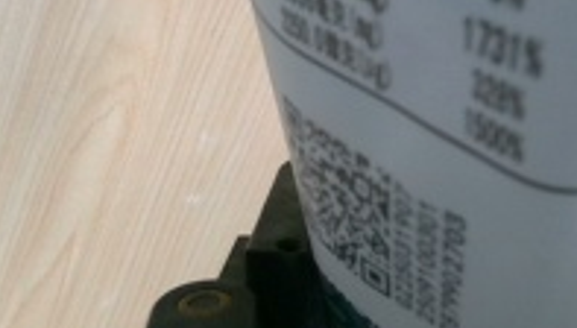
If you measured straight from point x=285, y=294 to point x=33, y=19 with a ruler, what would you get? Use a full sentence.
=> The 3D distance between point x=285, y=294 and point x=33, y=19 comes to 17.0 centimetres.
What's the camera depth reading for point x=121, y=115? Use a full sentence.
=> From the viewpoint of this photo, point x=121, y=115 is 28.2 centimetres away.
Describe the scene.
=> A white container with blurry dark printing and a square code fills the right side of the view. Part of a black mechanical gripper shows at the bottom, in front of a light wood-grain surface.
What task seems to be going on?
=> A black gripper seems to be holding or reaching for a white labelled container.
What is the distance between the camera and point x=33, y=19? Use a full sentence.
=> The depth of point x=33, y=19 is 21.9 centimetres.
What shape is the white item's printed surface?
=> It looks curved, like the side of a rounded container.
